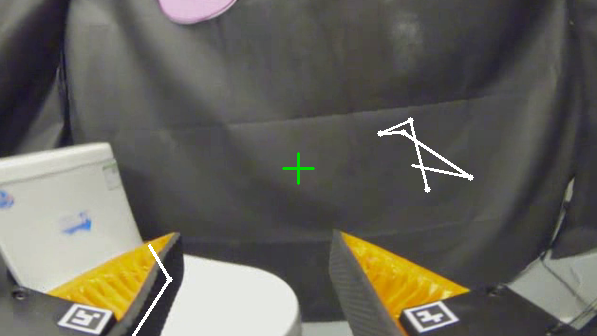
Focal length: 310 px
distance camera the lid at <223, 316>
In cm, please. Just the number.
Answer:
38.8
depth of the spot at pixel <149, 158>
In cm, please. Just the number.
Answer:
76.1
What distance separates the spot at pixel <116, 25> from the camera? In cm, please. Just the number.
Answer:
69.3
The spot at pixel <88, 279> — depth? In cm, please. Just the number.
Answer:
9.2
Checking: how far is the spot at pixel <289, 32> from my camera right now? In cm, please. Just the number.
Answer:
63.7
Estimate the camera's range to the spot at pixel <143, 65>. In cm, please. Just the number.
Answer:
71.2
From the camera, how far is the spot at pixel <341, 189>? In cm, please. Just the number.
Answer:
71.9
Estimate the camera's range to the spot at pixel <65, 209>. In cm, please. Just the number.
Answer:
45.5
